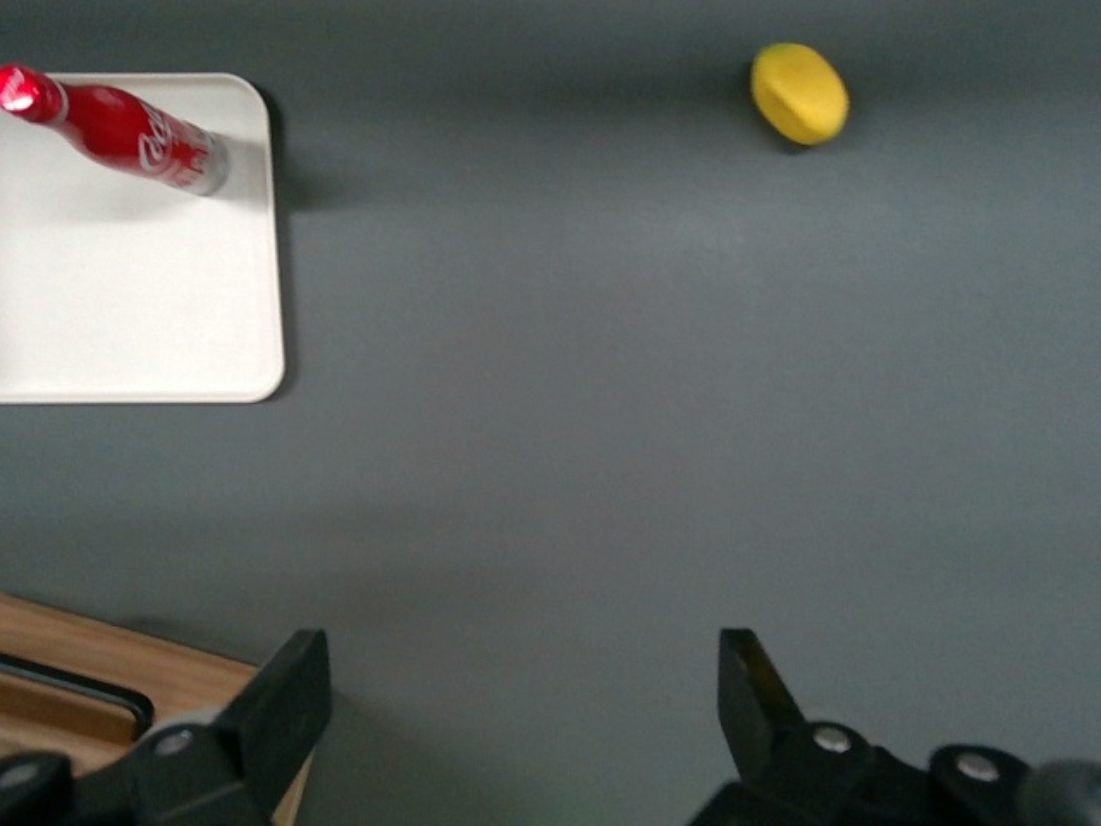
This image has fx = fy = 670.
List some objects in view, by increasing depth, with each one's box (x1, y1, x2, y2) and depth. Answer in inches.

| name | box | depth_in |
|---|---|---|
| red soda bottle | [0, 64, 229, 194] | 16.5 |
| yellow lemon | [750, 43, 850, 146] | 19.7 |
| white tray | [0, 74, 284, 403] | 22.2 |

